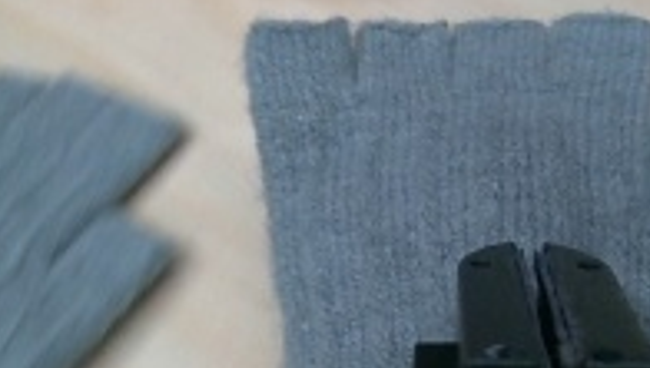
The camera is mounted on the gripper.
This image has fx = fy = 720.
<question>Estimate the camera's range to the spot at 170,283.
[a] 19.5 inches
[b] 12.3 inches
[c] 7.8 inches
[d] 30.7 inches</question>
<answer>c</answer>
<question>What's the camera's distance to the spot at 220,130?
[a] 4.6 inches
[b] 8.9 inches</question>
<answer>b</answer>
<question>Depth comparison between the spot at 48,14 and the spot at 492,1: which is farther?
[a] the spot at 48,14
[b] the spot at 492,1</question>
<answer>a</answer>
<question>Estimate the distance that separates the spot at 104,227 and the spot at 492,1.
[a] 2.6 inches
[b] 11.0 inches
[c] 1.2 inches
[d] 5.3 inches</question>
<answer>d</answer>
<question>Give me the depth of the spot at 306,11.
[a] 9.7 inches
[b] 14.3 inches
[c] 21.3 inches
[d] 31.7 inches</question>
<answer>a</answer>
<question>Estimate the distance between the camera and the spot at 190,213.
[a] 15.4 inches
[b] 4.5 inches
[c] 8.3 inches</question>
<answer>c</answer>
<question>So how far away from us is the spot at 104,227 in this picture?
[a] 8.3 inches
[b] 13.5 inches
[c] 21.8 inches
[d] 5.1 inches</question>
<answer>a</answer>
